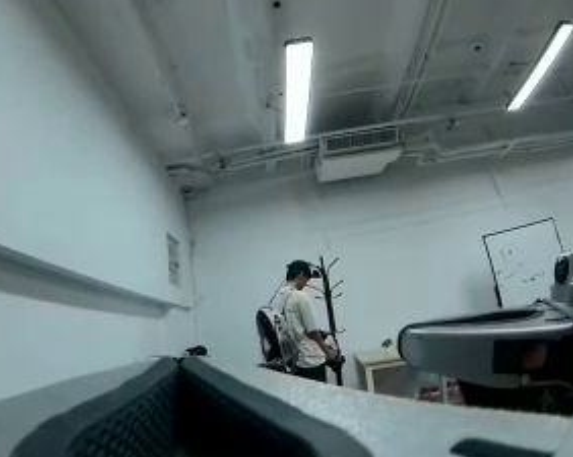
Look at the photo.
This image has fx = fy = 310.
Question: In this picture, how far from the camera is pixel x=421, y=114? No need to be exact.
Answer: ~431 centimeters

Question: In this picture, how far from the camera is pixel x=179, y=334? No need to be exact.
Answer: ~326 centimeters

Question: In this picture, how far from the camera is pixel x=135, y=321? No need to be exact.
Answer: ~229 centimeters

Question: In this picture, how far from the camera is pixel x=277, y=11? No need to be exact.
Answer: ~228 centimeters

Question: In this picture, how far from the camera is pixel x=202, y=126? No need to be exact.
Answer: ~320 centimeters

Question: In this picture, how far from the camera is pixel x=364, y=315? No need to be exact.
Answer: ~386 centimeters

